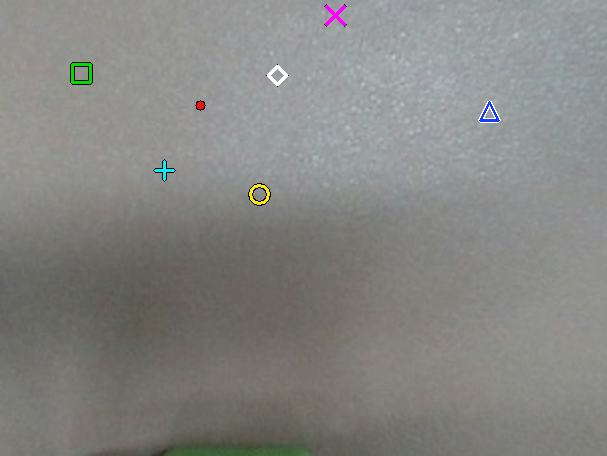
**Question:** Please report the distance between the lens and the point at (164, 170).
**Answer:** 15.5 centimeters.

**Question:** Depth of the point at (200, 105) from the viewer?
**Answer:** 15.4 centimeters.

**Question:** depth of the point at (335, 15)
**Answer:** 15.4 centimeters.

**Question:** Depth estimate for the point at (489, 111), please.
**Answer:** 15.6 centimeters.

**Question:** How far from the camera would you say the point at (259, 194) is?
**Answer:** 15.6 centimeters.

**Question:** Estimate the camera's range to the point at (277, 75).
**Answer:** 15.4 centimeters.

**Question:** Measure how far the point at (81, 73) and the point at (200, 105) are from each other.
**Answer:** 2.5 centimeters.

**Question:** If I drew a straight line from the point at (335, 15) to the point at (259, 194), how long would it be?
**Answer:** 3.8 centimeters.

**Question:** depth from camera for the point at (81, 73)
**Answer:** 15.3 centimeters.

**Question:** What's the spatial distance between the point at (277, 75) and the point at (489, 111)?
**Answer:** 4.2 centimeters.

